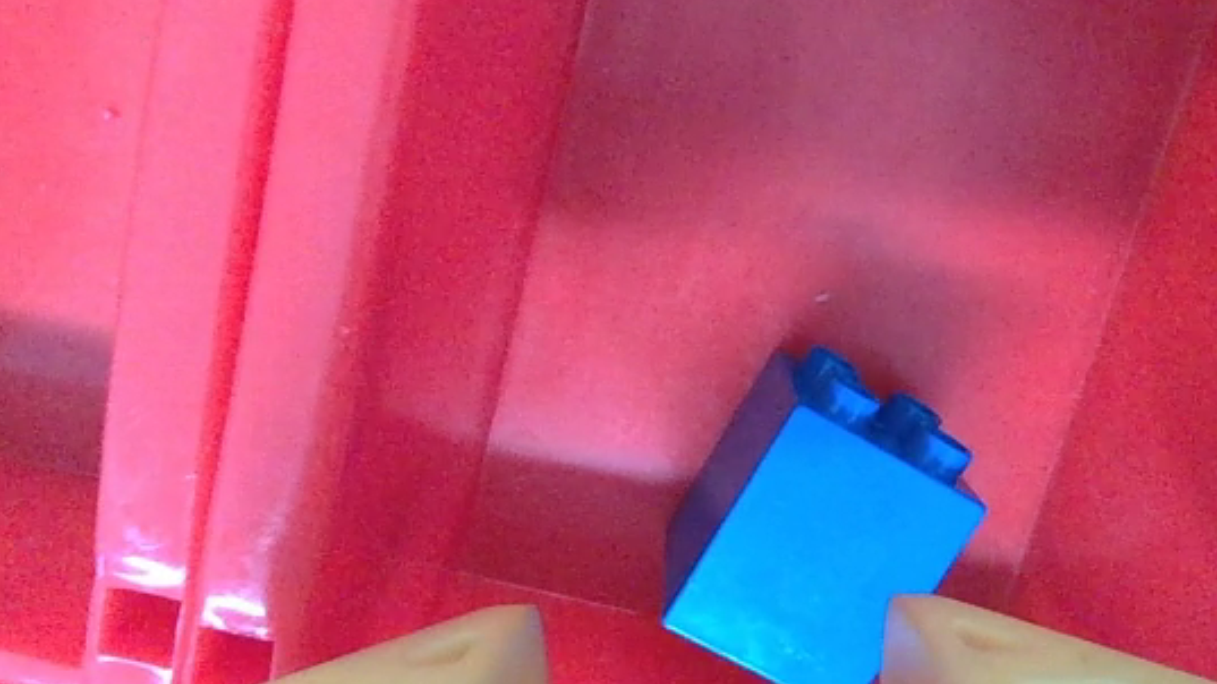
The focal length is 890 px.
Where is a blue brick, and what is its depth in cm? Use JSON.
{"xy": [826, 510], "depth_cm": 12.2}
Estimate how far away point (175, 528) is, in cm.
7.6
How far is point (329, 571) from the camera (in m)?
0.081
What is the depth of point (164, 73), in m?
0.069
